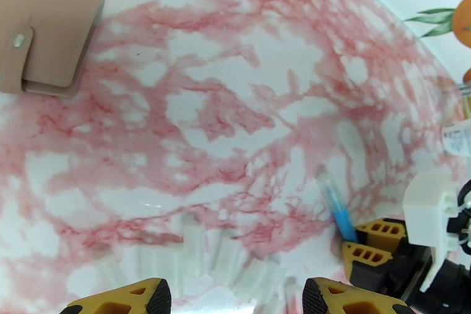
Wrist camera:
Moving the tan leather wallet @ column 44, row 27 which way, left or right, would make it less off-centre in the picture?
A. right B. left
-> A. right
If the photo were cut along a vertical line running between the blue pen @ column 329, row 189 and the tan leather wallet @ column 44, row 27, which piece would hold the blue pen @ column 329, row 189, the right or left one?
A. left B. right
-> B. right
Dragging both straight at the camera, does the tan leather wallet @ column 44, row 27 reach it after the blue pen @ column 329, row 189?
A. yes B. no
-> B. no
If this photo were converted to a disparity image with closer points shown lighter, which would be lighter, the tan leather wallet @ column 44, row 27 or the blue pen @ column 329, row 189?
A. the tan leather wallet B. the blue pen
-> A. the tan leather wallet
